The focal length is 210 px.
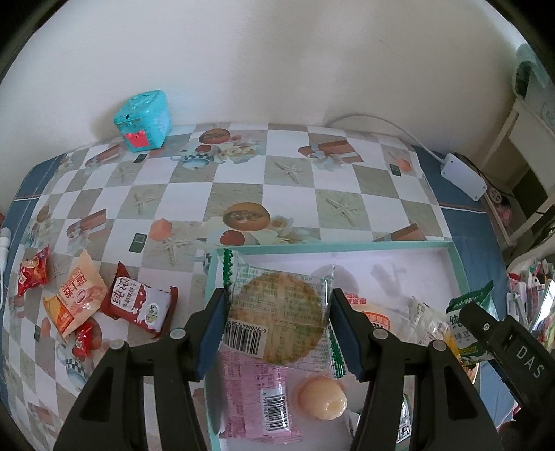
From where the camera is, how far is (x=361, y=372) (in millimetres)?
61

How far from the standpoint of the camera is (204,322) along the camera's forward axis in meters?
0.081

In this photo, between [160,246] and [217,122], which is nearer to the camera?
[160,246]

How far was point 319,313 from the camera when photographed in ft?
0.331

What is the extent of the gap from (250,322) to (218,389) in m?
0.089

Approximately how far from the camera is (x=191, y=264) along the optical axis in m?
0.208

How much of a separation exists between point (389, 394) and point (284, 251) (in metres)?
0.160

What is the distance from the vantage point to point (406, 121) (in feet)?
1.044

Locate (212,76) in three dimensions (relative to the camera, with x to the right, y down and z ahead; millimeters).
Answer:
(-104, -263, 260)

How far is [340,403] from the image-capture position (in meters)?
0.119

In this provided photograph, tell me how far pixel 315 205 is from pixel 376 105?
0.246 m

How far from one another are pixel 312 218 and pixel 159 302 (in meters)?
0.185

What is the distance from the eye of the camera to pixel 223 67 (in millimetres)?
249

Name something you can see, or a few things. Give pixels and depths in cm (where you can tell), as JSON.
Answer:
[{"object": "teal-rimmed tray", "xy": [330, 247], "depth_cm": 20.1}, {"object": "teal box", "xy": [144, 119], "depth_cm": 23.7}, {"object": "round jelly", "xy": [320, 398], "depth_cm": 12.3}, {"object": "pink packet", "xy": [256, 396], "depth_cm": 12.0}, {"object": "clear-wrapped round biscuit pack", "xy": [277, 312]}]

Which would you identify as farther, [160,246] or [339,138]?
[339,138]

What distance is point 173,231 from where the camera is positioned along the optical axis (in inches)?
8.84

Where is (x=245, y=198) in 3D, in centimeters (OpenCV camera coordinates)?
(-3.7, -4.9, 25.3)

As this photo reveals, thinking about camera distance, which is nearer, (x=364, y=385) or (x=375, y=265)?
(x=364, y=385)
